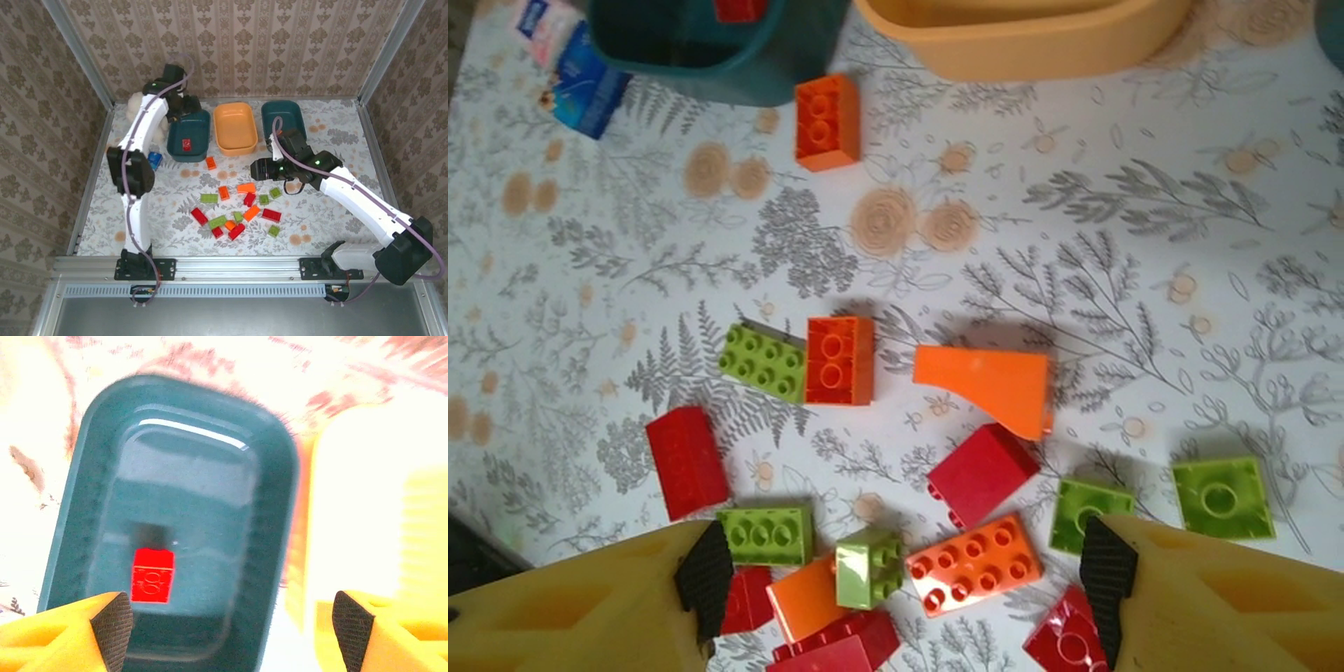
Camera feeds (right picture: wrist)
* **measured fingertip distance to the single orange lego at (828, 122):** 10.9 in
